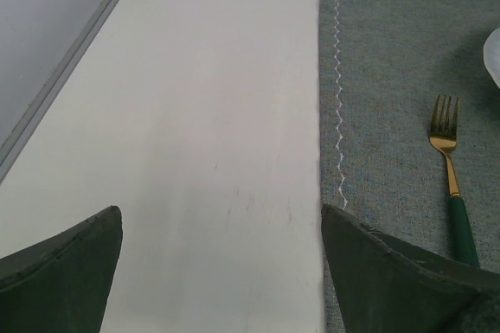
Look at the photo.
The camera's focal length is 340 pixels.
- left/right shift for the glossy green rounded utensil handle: 180 millimetres to the right.
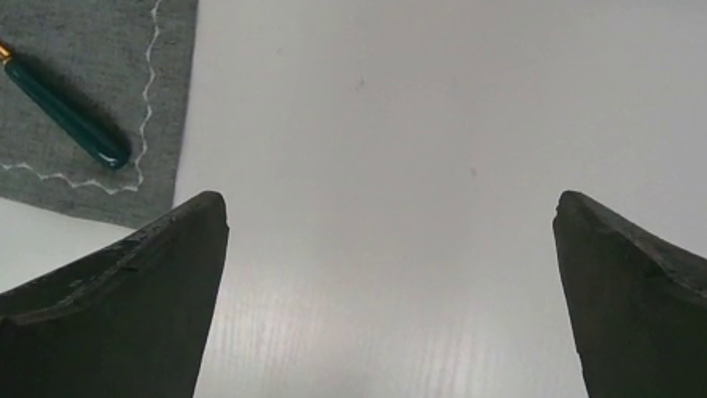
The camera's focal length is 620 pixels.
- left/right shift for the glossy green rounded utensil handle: 156 millimetres to the left.
